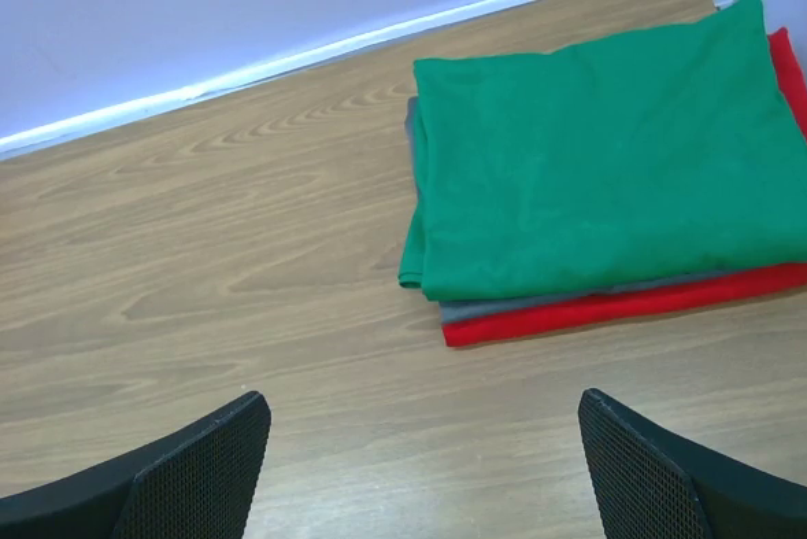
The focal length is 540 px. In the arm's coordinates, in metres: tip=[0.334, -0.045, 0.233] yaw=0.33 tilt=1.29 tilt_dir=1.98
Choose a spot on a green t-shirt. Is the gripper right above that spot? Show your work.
Green t-shirt: at (632, 157)
Going straight down, the gripper lands at: (519, 494)
Error right in the image ≈ 0.094 m
Error up in the image ≈ 0.197 m
Image right, in the arm's axes = (cos(yaw), sin(yaw)) = (cos(0.33), sin(0.33)) = (0.946, 0.324)
Image up, in the arm's axes = (-sin(yaw), cos(yaw)) = (-0.324, 0.946)
Move = error right · image right + error up · image up = 0.094 · (0.946, 0.324) + 0.197 · (-0.324, 0.946) = (0.025, 0.217) m
Goal = tip + move = (0.334, -0.045) + (0.025, 0.217) = (0.359, 0.172) m
Distance to move = √(0.025² + 0.217²) = 0.218 m
Lined up (within 0.02 m)? 0.218 ≥ 0.02, so no
